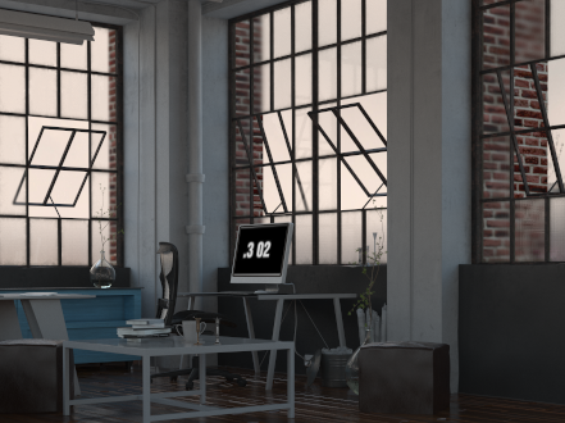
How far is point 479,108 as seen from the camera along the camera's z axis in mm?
8037

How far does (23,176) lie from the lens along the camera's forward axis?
1021 centimetres

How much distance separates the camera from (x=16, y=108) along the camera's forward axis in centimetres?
1019

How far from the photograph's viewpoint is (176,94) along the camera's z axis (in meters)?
10.2

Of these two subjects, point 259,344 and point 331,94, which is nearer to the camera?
point 259,344

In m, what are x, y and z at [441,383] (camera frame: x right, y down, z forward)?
(0.96, 1.04, 6.81)

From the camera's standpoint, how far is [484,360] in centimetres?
770

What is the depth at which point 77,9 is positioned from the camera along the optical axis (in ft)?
33.6

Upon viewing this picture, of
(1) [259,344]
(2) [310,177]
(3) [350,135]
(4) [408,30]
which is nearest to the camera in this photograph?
(1) [259,344]

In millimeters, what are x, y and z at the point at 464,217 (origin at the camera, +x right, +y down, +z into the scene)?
(1284, 42, 8000)

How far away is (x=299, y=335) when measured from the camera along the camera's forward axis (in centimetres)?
936

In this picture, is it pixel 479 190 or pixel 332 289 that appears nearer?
pixel 479 190

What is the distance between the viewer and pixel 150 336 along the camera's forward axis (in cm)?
663

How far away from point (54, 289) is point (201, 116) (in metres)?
2.03

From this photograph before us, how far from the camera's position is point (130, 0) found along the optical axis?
402 inches

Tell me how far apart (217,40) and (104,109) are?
125 cm

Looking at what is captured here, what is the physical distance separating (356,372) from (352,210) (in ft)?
6.35

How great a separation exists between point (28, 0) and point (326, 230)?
3.26m

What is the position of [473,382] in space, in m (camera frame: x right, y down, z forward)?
(1.32, 1.18, 7.77)

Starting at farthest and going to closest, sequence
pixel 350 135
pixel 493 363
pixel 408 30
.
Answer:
pixel 350 135
pixel 408 30
pixel 493 363

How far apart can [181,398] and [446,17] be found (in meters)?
3.20

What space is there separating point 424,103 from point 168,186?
2.94 metres
